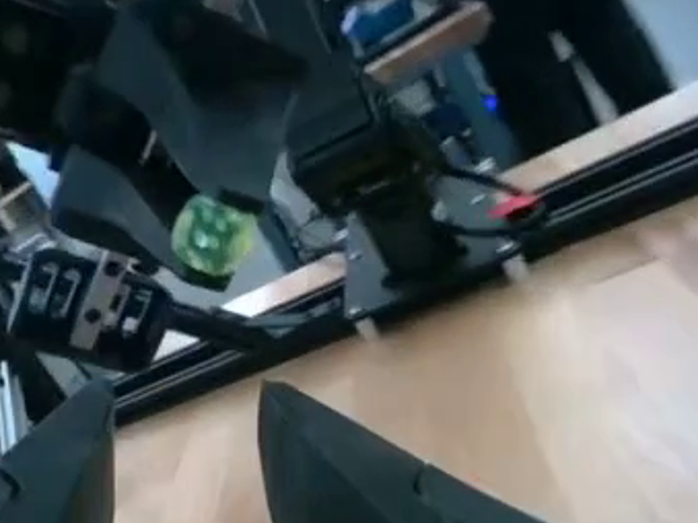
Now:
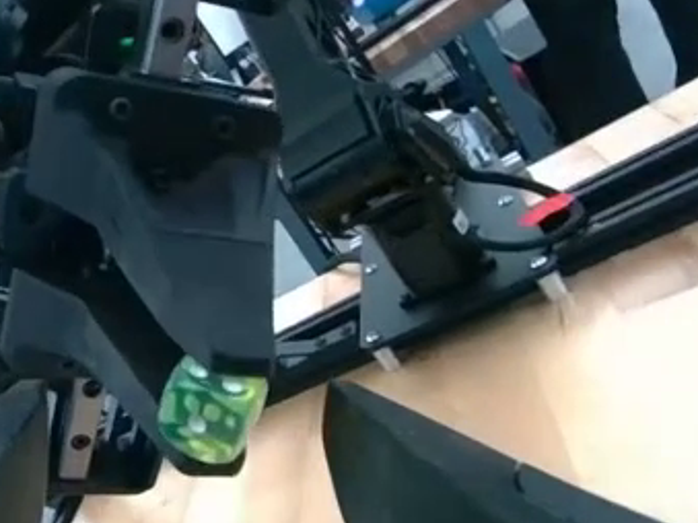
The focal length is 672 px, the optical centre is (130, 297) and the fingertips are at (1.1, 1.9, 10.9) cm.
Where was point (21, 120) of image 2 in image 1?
[95, 30]
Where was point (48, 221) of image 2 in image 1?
[106, 118]
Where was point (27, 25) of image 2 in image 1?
out of view
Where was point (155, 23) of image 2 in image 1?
out of view
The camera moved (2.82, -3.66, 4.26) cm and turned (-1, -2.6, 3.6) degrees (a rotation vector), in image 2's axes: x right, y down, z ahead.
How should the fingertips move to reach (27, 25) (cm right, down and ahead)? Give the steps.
Same point in image 1: out of view, so can't triangulate
Estimated depth ~ 18.2 cm
Right of the camera = (x - centre x) * depth / focal length = (27 - 130) * 18.2 / 672 = -2.8 cm
Down from the camera = (y - centre y) * depth / focal length = (25 - 297) * 18.2 / 672 = -7.4 cm
Offset = (right, down, depth) - fingertips = (-2.8, -7.4, 18.2) - (1.1, 1.9, 10.9) = (-3.9, -9.3, 7.3) cm
If I closed now, would that point be between the fingertips? no
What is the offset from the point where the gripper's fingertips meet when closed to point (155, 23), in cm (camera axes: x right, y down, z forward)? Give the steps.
Same point in image 1: out of view, so can't triangulate
Estimated depth ~ 15.2 cm
Right of the camera = (x - centre x) * depth / focal length = (155 - 130) * 15.2 / 672 = 0.6 cm
Down from the camera = (y - centre y) * depth / focal length = (23 - 297) * 15.2 / 672 = -6.2 cm
Offset = (right, down, depth) - fingertips = (0.6, -6.2, 15.2) - (1.1, 1.9, 10.9) = (-0.5, -8.1, 4.3) cm
If I closed now, would that point be between the fingertips? no
